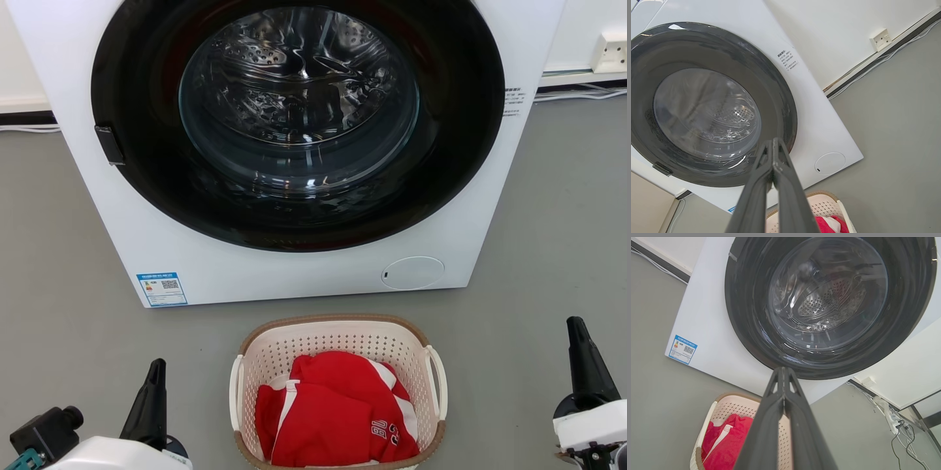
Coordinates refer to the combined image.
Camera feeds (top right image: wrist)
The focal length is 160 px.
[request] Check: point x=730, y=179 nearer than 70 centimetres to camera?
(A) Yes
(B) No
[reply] A
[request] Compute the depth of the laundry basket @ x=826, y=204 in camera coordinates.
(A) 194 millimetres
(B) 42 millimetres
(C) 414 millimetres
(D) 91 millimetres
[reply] C
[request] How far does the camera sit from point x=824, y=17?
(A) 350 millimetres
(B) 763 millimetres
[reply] B
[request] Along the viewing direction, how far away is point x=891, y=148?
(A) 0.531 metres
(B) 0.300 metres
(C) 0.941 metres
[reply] A
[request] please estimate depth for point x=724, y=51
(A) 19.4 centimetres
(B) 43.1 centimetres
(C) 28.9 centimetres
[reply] C
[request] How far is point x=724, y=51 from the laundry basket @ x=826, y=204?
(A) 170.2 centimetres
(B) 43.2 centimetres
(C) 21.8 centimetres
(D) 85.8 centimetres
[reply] B
